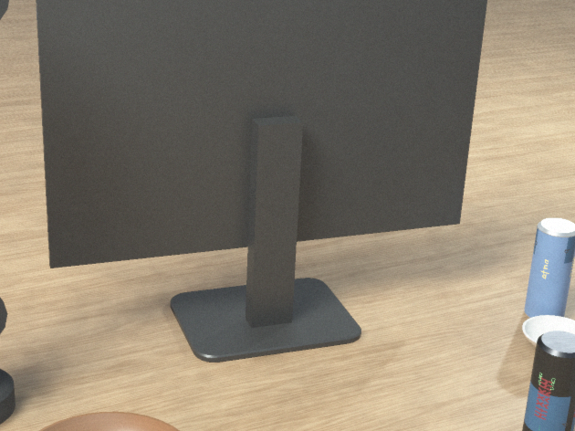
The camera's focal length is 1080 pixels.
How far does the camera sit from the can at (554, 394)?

1.12 m

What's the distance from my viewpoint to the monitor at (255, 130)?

1.27 m

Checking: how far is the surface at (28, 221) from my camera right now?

1.65 m

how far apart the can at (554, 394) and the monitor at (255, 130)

0.45 m

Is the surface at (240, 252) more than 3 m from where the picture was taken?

no

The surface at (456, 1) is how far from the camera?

1.30 m

